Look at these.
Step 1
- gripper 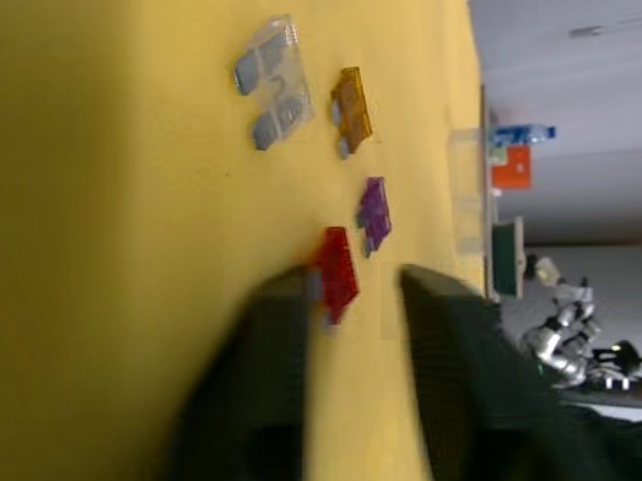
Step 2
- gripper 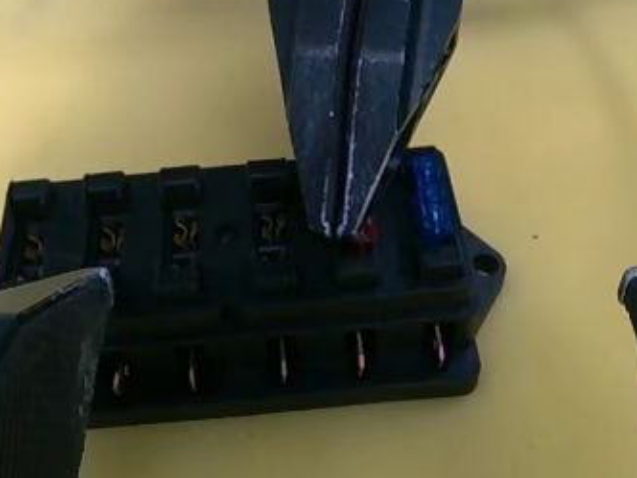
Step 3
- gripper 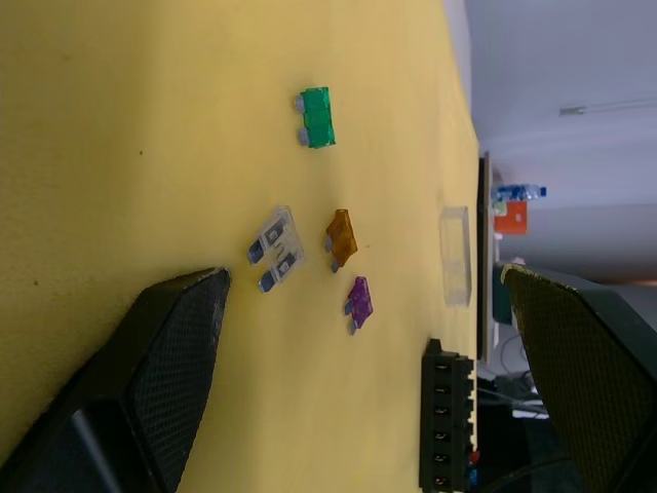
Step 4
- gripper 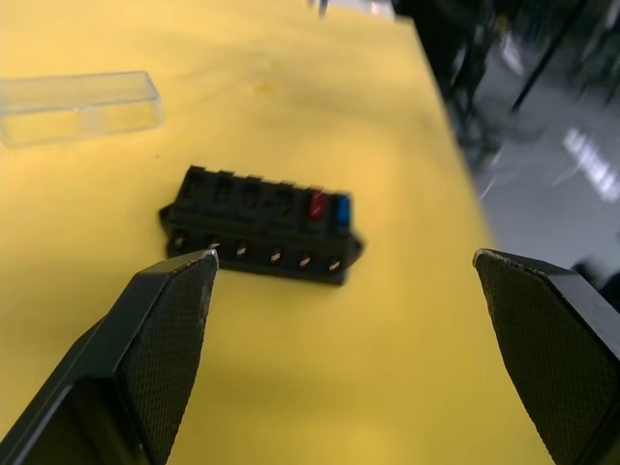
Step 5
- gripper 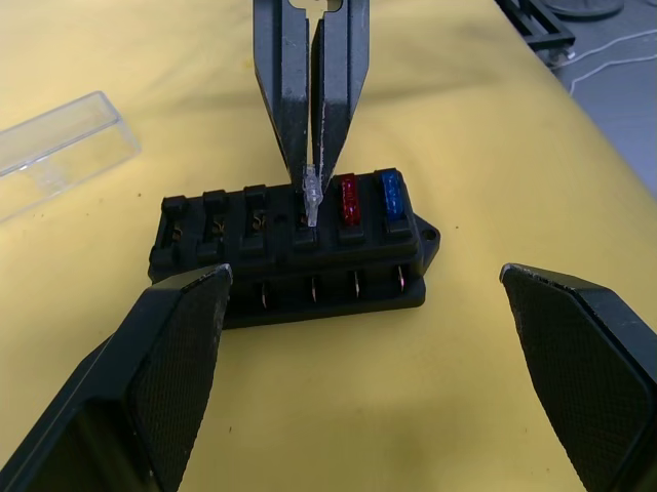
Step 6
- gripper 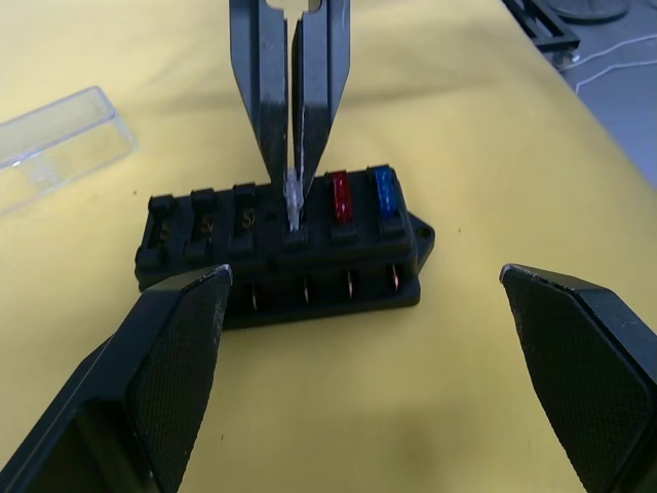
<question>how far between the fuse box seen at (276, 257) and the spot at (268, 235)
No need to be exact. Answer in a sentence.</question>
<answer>A straight line from the fuse box seen at (276, 257) to the spot at (268, 235) would be 1cm long.</answer>
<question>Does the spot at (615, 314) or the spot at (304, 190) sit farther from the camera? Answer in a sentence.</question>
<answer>Of the pair the spot at (615, 314) and the spot at (304, 190), the one farther out is the spot at (304, 190).</answer>
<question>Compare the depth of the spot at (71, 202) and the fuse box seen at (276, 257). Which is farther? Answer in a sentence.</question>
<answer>For the spot at (71, 202) versus the fuse box seen at (276, 257), the deeper object is the spot at (71, 202).</answer>
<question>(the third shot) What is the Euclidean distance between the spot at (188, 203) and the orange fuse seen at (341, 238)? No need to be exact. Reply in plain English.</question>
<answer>Straight-line distance, the spot at (188, 203) to the orange fuse seen at (341, 238): 7cm.</answer>
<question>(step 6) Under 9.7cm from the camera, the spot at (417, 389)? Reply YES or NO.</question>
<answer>NO</answer>
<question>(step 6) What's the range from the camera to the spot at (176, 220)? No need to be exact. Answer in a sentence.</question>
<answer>Measured from the camera, the spot at (176, 220) is 14cm away.</answer>
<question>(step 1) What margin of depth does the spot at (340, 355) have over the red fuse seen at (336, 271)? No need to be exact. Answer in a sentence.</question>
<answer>How much farther the spot at (340, 355) is than the red fuse seen at (336, 271) from the camera: 2cm.</answer>
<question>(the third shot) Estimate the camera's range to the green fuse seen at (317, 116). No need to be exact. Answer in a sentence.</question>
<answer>The distance between the lens and the green fuse seen at (317, 116) is 13cm.</answer>
